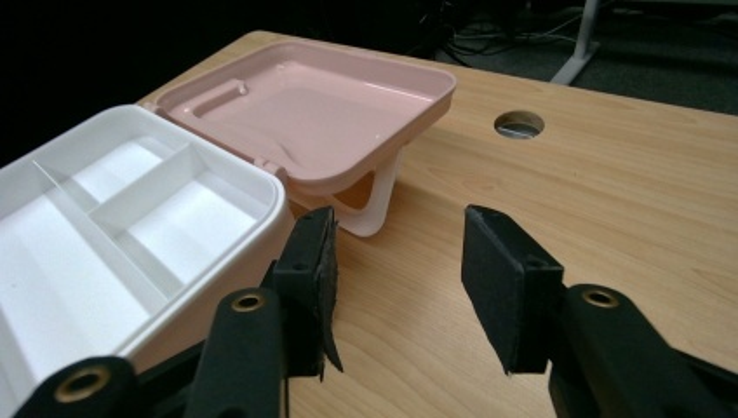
Is point [592, 152] at a shallower depth than point [368, 337]? Write 1 for yes and 0 for no.
Answer:
0
distance from camera to point [58, 330]?
Answer:
Approx. 19.6 cm
Camera distance of point [159, 194]?
Answer:
Approx. 24.3 cm
Depth to point [383, 147], please.
Answer:
Approx. 23.8 cm
depth from camera for point [248, 103]
Answer:
Approx. 35.4 cm
What's the camera's distance to point [70, 321]?
Answer:
Approx. 19.8 cm
Distance between point [159, 194] and point [368, 337] please
Answer:
Approx. 17.1 cm
If you measured straight from point [383, 147] to point [248, 103] with a ruler, what would you get?
Answer:
Approx. 17.9 cm
